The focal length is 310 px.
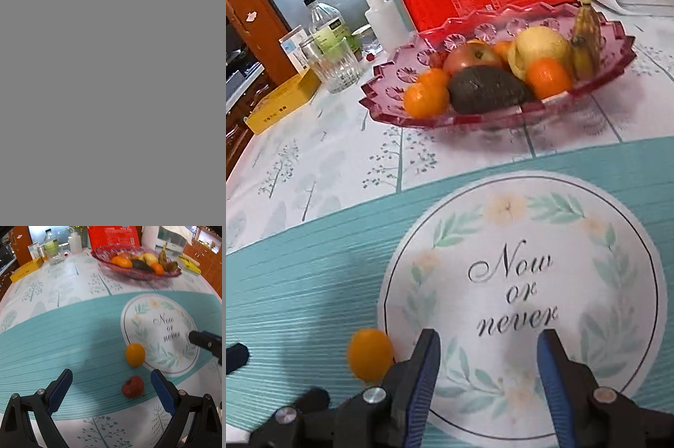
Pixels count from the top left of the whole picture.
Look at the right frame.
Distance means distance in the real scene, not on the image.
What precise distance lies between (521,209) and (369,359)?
0.153 metres

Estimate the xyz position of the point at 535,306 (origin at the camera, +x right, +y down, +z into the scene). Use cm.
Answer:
(5.4, 5.2, 18.3)

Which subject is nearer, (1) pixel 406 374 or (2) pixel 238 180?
(1) pixel 406 374

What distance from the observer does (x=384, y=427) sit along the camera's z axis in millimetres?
69

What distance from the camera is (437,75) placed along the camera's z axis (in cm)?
27.7

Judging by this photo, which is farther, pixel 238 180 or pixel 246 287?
pixel 238 180

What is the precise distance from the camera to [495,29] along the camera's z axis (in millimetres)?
346

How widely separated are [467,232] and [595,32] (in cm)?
23.3

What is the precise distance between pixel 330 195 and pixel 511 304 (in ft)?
0.786

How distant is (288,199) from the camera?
36.4cm

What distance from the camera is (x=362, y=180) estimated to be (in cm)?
32.0

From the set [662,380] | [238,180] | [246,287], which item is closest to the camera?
[662,380]

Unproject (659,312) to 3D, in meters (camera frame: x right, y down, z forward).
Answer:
(0.129, 0.053, 0.150)

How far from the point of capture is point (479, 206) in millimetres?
243

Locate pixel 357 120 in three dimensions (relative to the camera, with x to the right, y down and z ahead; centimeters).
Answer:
(-13.4, -15.0, 40.7)

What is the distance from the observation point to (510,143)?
0.894 feet

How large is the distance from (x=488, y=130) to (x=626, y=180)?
14.2 centimetres

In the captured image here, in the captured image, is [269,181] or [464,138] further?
[269,181]

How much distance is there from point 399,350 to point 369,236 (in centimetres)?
11.1

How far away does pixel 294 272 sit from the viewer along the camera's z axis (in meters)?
0.284

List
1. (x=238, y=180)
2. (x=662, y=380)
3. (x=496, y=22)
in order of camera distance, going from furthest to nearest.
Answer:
1. (x=238, y=180)
2. (x=496, y=22)
3. (x=662, y=380)

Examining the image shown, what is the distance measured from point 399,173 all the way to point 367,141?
3.70 inches

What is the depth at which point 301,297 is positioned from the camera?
0.262 metres
